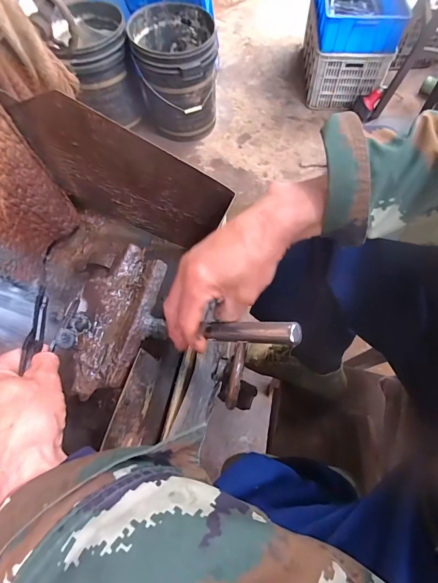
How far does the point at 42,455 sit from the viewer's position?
20.7cm

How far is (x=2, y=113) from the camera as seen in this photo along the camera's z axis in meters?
0.425

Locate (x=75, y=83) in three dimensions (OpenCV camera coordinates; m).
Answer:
(-0.255, -0.378, 0.612)

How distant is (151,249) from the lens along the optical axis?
58.0 centimetres

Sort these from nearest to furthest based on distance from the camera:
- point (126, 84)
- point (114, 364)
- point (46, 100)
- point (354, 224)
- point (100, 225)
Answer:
point (354, 224) < point (114, 364) < point (46, 100) < point (100, 225) < point (126, 84)

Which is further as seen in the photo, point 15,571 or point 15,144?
point 15,144

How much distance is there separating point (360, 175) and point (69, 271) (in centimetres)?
50.2

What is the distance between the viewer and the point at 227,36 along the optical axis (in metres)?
2.095

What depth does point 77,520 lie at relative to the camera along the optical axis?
0.176 meters

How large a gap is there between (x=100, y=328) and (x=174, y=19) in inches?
68.78

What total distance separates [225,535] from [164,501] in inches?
1.51

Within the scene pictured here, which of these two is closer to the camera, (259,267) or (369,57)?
(259,267)

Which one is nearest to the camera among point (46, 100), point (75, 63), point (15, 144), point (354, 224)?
point (354, 224)

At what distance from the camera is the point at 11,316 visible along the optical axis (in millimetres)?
438

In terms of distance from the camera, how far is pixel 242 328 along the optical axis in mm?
303

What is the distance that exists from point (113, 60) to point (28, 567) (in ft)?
5.781

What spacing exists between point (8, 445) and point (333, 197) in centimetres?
28.3

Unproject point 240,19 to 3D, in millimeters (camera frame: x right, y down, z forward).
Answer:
(158, -1839, 2197)

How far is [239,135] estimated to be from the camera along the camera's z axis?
1758 millimetres

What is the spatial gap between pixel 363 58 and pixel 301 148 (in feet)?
1.553

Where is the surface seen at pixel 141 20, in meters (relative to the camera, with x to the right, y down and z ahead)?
(-0.344, -1.239, 1.518)

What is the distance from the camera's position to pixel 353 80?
5.291 feet

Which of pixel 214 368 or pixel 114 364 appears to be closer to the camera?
pixel 114 364
